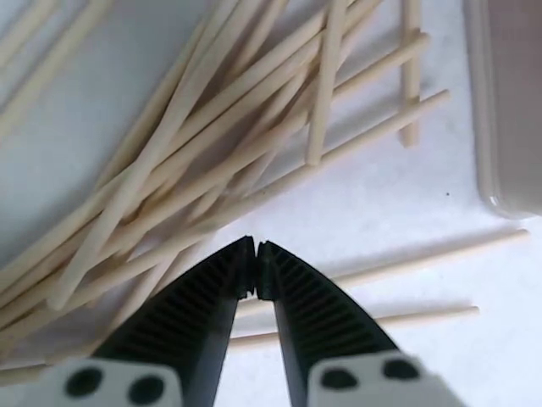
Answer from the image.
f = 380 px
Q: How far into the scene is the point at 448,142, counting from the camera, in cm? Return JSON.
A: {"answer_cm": 15.5}
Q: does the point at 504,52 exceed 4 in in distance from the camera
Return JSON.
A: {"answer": true}
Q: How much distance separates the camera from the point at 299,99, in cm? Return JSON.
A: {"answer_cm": 13.7}
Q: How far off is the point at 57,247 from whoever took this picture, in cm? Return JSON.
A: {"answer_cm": 12.6}
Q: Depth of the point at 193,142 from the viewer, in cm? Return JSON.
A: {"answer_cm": 13.1}
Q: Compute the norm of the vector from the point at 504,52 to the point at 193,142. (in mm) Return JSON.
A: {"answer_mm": 116}
